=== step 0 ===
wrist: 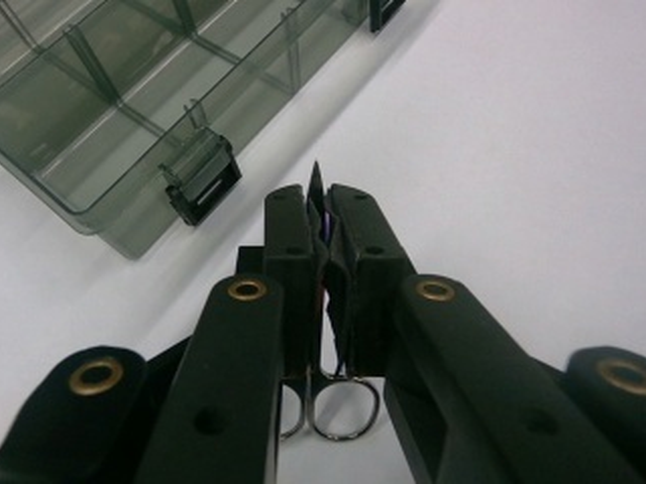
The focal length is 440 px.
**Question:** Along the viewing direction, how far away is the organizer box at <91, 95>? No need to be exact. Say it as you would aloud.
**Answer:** Eighteen centimetres.

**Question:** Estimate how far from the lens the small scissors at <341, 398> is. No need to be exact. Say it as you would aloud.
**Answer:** Fourteen centimetres.

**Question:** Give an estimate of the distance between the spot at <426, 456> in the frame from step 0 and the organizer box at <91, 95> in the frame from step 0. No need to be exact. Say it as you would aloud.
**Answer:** Eighteen centimetres.

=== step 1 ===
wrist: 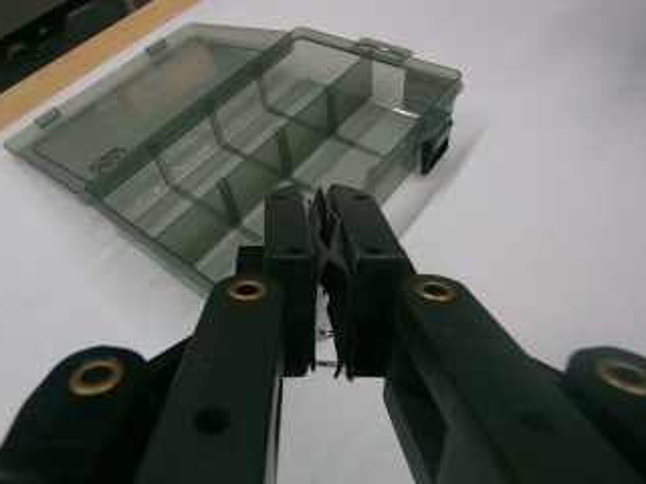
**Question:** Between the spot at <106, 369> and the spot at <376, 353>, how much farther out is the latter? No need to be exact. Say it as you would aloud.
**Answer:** Three centimetres.

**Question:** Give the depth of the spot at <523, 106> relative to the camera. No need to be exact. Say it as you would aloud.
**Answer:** Thirty-one centimetres.

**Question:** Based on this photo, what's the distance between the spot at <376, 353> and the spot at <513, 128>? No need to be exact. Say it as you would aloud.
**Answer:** Twenty-six centimetres.

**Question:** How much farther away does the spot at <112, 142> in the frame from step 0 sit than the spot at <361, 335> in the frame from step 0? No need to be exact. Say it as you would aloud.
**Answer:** Nine centimetres.

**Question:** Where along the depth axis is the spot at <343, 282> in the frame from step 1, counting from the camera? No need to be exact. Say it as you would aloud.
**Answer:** Nine centimetres.

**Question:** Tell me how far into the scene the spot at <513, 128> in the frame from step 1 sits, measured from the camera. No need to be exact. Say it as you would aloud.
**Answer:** Thirty centimetres.

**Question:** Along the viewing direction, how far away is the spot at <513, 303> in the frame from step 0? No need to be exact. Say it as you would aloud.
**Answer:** Fifteen centimetres.

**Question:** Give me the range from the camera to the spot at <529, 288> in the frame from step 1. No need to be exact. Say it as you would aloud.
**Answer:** Twenty-three centimetres.

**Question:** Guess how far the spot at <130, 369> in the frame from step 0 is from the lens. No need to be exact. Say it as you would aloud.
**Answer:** Six centimetres.

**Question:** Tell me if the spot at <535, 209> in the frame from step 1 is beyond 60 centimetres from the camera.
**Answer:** Nope.

